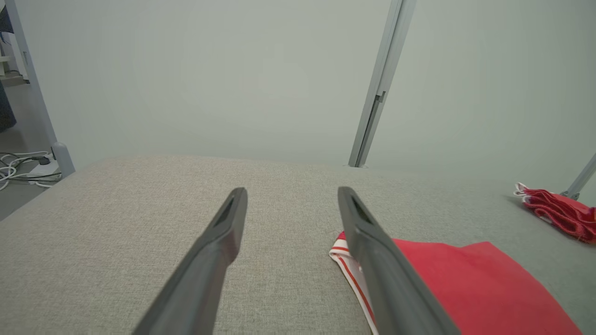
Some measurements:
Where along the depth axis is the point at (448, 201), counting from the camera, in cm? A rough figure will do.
Estimated at 41 cm.
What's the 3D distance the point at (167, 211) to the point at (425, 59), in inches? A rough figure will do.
Roughly 31 in in a straight line.
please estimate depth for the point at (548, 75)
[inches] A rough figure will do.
Close to 28 in.
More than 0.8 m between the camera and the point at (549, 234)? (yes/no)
No.
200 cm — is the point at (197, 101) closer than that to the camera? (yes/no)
Yes.
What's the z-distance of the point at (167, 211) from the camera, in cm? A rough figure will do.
Depth: 30 cm.
